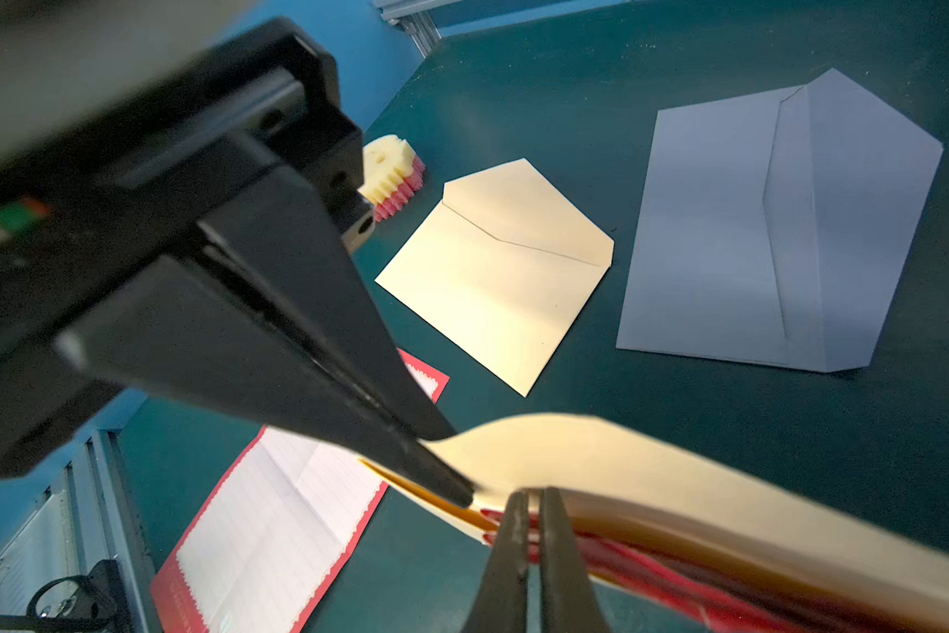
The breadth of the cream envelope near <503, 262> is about 15 centimeters.
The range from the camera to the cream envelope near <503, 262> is 33 centimeters.
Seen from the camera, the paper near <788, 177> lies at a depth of 26 centimeters.
